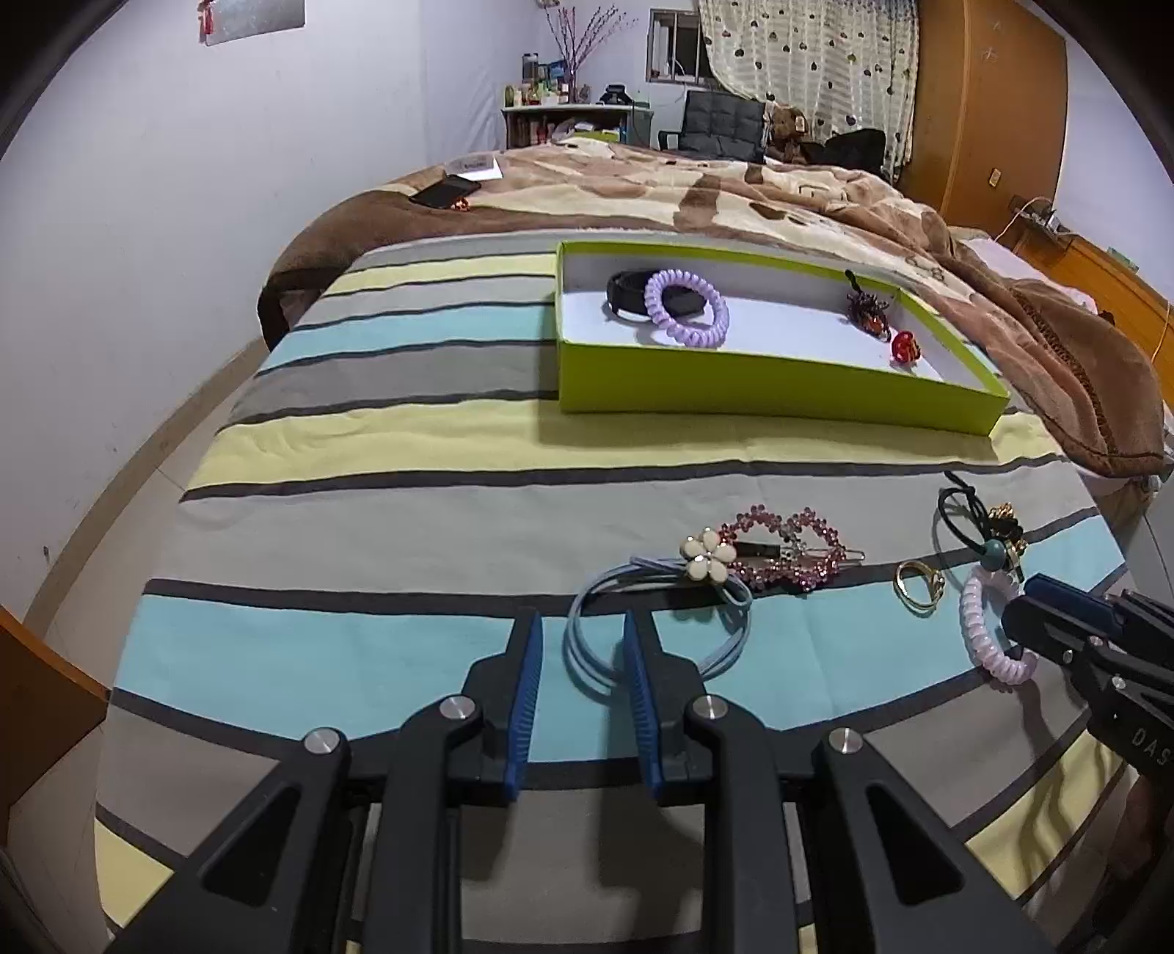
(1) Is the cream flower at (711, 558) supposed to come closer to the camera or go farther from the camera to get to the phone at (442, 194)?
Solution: farther
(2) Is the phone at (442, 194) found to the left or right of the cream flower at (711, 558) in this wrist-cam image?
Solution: left
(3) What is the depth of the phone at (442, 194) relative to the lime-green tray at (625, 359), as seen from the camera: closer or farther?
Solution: farther
